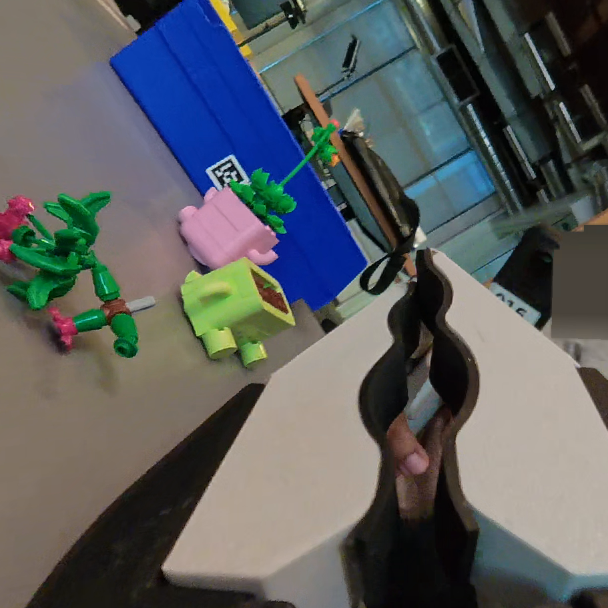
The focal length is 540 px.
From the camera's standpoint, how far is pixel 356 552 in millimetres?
68

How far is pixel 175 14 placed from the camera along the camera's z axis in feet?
1.66

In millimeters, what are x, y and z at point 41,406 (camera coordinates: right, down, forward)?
(-75, 32, 181)

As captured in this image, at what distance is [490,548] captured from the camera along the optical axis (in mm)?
64

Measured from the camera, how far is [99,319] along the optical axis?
8.11 inches

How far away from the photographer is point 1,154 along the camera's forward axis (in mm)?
257

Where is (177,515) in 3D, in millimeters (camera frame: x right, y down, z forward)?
(-16, 28, 76)

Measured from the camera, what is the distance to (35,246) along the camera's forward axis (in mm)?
204

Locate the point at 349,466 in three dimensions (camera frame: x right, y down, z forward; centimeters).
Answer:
(0.7, 2.4, 7.8)

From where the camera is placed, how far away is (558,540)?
0.06 m

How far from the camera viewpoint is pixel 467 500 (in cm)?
6.9

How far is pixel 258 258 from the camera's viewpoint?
399 millimetres
